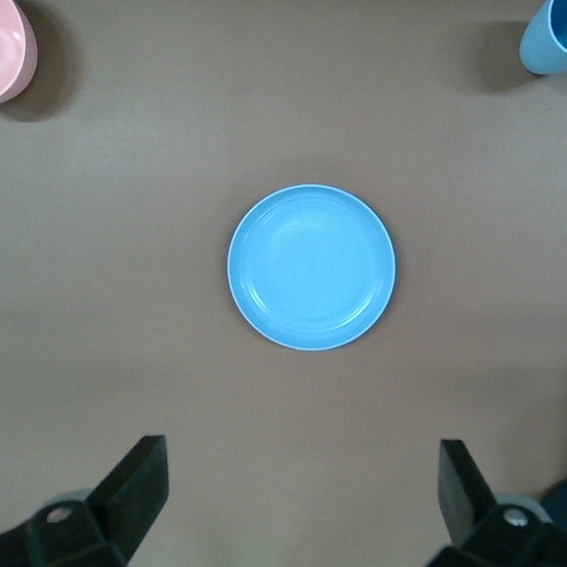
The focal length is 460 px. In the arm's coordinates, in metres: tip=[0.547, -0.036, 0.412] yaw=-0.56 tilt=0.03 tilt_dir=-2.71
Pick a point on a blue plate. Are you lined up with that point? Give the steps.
Blue plate: at (310, 267)
Going straight down, the gripper lands at: (330, 284)
Gap right in the image: about -0.024 m
Gap up in the image: about 0.021 m
Image right, in the arm's axes = (cos(yaw), sin(yaw)) = (cos(-0.56), sin(-0.56)) = (0.847, -0.531)
Image up, in the arm's axes = (-sin(yaw), cos(yaw)) = (0.531, 0.847)
Move = gap right * image right + gap up * image up = -0.024 * (0.847, -0.531) + 0.021 * (0.531, 0.847) = (-0.009, 0.031) m
Goal = tip + move = (0.547, -0.036) + (-0.009, 0.031) = (0.538, -0.005) m
Distance to move = sqrt((-0.009)^2 + 0.031^2) = 0.032 m
Lined up (within 0.02 m)? 0.032 >= 0.02, so no
